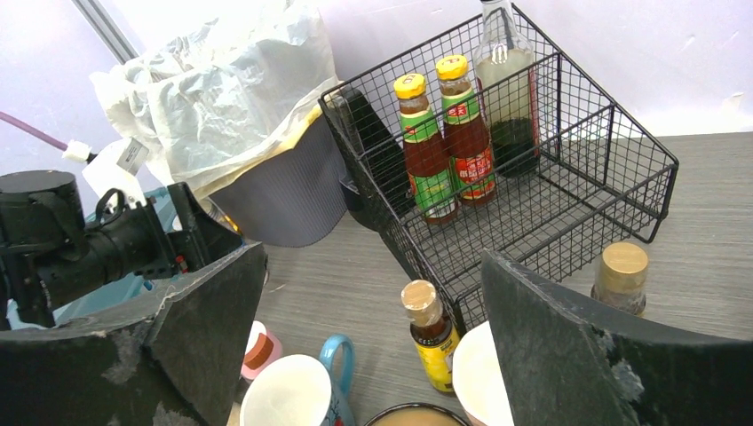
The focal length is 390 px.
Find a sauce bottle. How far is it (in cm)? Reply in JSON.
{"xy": [466, 132], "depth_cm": 43.3}
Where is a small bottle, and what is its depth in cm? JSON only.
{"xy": [435, 336], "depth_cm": 31.4}
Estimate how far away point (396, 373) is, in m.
0.417
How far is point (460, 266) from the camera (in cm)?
48.5
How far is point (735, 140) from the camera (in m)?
0.496
